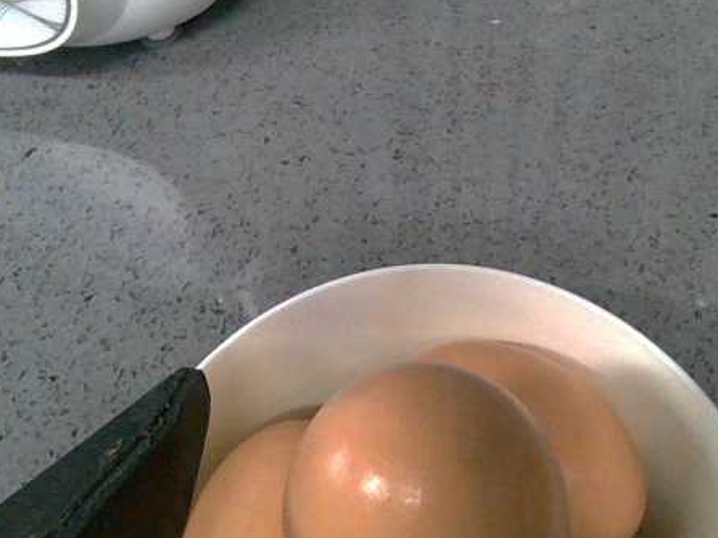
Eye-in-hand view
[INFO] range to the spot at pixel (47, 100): 10.9 in
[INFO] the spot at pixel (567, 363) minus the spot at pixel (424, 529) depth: 1.9 in
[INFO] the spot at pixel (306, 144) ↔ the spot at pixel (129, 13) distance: 3.5 in
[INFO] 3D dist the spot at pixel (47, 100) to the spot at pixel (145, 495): 9.5 in
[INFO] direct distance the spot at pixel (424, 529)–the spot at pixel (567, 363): 2.4 in
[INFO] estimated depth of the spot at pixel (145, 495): 3.3 in
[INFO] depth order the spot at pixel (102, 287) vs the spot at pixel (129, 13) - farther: the spot at pixel (129, 13)
